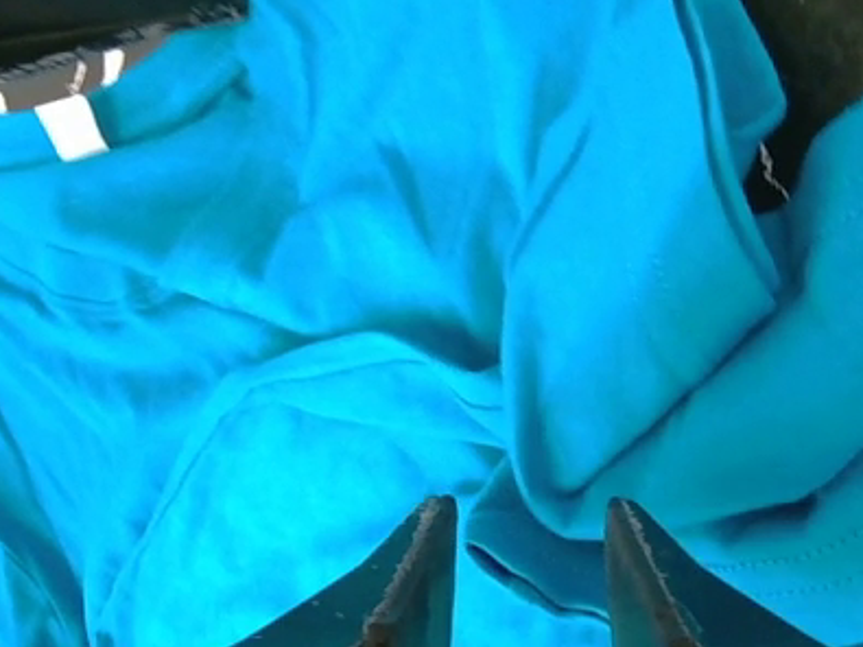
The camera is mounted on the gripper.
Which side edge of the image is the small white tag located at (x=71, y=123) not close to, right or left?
Right.
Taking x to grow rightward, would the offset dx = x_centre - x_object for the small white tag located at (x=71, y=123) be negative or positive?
Positive.
